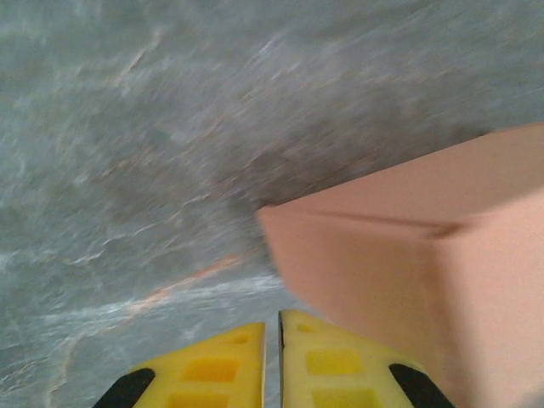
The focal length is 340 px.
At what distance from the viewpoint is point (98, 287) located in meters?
0.134

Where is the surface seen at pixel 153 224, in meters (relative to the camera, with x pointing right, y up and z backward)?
(-0.047, -0.008, -0.137)

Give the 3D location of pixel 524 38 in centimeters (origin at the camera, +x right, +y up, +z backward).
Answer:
(14.8, 9.6, -19.2)

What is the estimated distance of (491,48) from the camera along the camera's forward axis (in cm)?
18.4

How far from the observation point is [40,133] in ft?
0.381

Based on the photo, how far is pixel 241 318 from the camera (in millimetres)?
162

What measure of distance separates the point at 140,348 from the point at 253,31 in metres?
0.143

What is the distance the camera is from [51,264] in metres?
0.126

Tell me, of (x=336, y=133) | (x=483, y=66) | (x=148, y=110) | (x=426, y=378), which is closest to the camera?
(x=426, y=378)

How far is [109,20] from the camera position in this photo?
0.382 feet

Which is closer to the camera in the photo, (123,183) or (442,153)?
(123,183)

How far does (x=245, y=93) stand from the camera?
14.0 centimetres

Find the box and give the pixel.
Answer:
(399, 255)

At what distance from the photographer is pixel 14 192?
0.384ft

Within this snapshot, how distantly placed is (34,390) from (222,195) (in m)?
0.109

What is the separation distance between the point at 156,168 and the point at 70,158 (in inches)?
1.19

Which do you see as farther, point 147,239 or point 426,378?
point 147,239

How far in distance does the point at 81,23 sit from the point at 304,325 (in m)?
0.122
